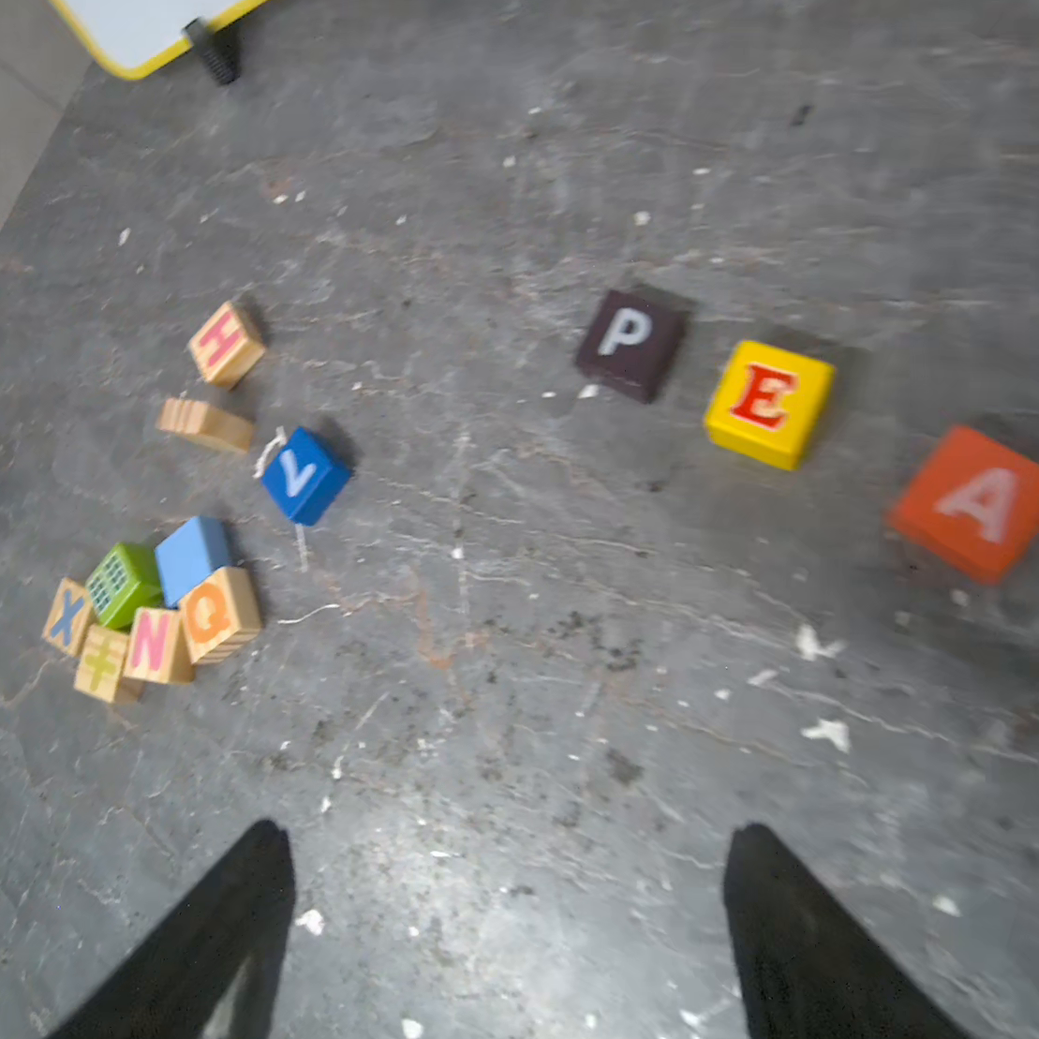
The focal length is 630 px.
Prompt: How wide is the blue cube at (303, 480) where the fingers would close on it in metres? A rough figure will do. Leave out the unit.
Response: 0.03

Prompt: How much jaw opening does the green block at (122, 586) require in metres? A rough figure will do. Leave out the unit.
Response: 0.04

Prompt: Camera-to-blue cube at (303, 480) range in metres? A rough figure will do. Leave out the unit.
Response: 0.27

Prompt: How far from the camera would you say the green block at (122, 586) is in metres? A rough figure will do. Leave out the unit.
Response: 0.30

